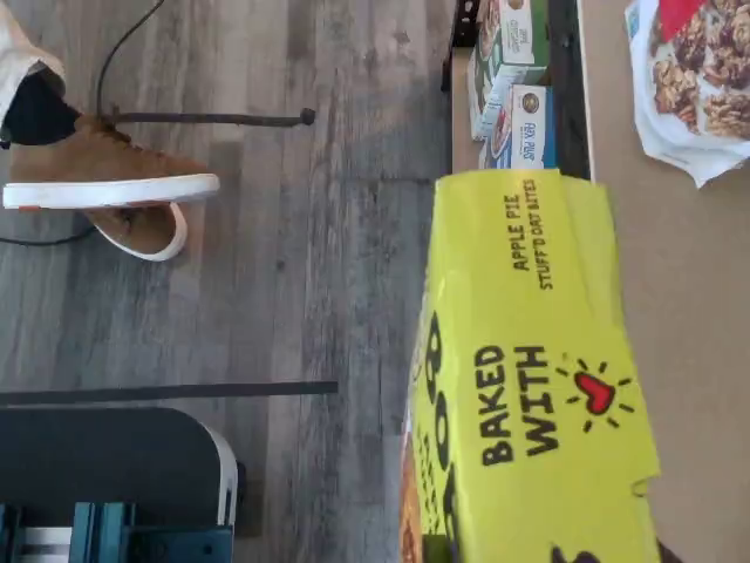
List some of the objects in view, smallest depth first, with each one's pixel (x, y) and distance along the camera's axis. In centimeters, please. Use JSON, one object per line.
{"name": "bag of walnuts", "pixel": [691, 89], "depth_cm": 34.4}
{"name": "blue cereal box", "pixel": [523, 136], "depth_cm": 88.9}
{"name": "green cereal box", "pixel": [512, 47], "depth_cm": 92.6}
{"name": "brown shoe", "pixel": [99, 165], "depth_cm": 98.3}
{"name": "brown shoe", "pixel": [158, 232], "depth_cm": 108.1}

